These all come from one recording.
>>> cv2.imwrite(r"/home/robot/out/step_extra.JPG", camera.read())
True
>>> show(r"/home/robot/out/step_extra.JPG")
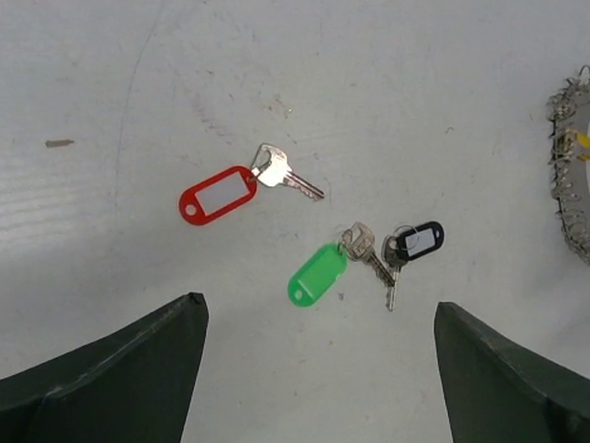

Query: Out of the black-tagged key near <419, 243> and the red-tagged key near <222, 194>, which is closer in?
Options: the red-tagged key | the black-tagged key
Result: the red-tagged key
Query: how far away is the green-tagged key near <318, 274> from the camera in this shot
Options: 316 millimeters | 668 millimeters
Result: 316 millimeters
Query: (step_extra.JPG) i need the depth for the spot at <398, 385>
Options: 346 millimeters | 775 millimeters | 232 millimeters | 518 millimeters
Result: 346 millimeters
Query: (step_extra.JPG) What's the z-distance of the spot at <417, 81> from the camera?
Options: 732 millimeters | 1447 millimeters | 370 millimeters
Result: 370 millimeters
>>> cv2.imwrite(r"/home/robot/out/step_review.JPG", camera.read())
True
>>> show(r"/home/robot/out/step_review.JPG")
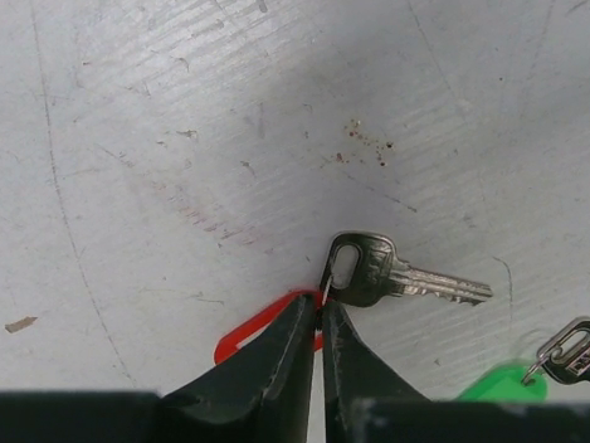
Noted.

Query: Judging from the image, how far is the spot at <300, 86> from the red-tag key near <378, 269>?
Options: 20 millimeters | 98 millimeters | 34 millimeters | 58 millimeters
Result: 58 millimeters
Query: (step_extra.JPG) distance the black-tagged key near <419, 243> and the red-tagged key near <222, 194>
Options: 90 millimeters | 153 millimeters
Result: 153 millimeters
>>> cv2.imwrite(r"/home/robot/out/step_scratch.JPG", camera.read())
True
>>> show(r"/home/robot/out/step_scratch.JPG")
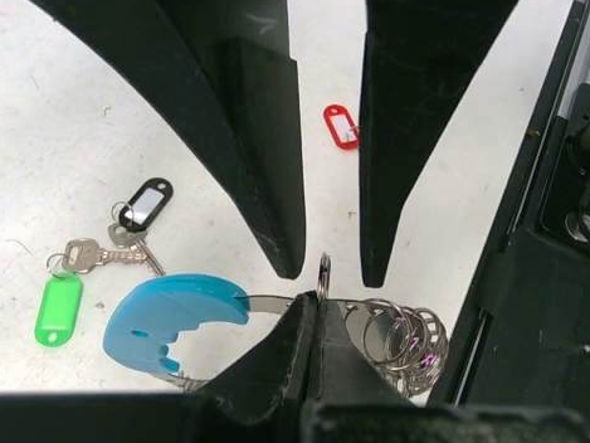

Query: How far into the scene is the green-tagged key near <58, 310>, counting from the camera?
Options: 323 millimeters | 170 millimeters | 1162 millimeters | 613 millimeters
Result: 323 millimeters
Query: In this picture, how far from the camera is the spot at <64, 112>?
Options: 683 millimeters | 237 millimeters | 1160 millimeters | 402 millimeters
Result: 402 millimeters
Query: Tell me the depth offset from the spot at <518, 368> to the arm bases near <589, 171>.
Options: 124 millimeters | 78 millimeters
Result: 78 millimeters
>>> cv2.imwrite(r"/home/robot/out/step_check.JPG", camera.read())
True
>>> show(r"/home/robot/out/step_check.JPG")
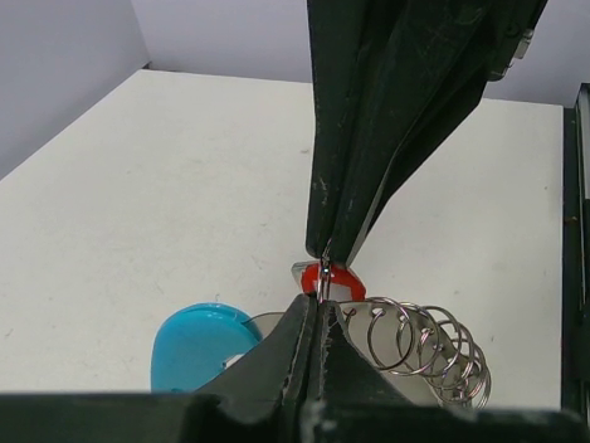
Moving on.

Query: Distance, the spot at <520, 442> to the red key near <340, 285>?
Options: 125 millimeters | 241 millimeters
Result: 125 millimeters
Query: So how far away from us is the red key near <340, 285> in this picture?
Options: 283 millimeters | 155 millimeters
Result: 155 millimeters
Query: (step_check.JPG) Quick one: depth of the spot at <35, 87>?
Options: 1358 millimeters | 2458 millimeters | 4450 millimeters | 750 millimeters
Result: 750 millimeters
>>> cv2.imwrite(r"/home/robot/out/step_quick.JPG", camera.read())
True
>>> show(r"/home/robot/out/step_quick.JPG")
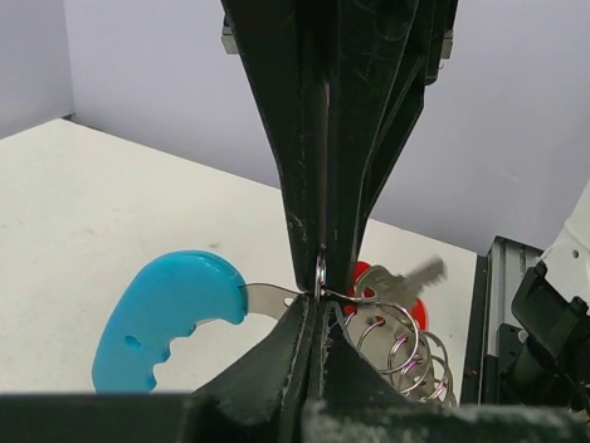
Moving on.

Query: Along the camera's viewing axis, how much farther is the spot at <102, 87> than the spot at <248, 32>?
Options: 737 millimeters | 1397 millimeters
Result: 737 millimeters
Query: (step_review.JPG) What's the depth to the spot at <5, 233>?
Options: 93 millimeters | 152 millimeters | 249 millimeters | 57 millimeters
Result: 152 millimeters
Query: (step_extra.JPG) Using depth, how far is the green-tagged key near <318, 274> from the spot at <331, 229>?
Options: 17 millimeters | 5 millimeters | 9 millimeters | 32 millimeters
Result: 32 millimeters
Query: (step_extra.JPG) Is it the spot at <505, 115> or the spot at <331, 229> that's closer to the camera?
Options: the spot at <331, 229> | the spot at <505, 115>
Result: the spot at <331, 229>
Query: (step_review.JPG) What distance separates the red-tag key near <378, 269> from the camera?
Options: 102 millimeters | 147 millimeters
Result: 147 millimeters
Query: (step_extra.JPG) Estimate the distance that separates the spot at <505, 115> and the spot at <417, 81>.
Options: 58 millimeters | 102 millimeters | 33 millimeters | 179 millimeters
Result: 102 millimeters
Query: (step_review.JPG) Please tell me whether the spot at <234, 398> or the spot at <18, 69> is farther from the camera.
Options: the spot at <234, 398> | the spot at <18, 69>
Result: the spot at <18, 69>
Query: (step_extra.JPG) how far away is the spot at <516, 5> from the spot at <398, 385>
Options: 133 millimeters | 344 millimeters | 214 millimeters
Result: 344 millimeters
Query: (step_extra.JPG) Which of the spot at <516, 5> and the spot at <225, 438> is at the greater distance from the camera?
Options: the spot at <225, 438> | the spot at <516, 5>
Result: the spot at <516, 5>
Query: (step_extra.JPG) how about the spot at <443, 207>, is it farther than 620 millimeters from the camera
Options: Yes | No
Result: No
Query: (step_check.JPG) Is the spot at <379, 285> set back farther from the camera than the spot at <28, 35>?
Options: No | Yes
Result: No
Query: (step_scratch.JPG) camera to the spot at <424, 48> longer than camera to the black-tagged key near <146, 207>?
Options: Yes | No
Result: No
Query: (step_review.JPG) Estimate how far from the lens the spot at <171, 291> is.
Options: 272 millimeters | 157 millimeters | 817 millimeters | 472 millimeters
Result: 157 millimeters
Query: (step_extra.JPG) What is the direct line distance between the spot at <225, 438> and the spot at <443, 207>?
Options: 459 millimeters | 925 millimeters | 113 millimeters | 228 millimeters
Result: 228 millimeters
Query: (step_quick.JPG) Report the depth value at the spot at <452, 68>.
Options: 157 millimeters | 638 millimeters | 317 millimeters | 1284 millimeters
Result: 638 millimeters
